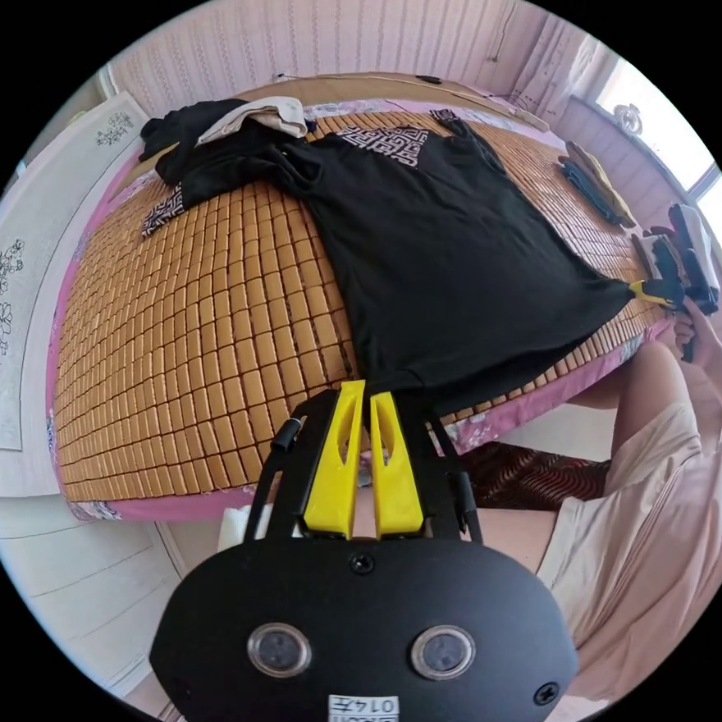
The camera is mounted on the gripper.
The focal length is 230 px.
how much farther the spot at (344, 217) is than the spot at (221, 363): 2 in
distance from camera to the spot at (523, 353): 10 in
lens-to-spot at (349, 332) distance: 11 in
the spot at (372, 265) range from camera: 11 in
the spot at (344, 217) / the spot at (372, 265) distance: 4 in
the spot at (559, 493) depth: 11 in
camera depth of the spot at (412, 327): 11 in
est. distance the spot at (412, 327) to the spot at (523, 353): 6 in
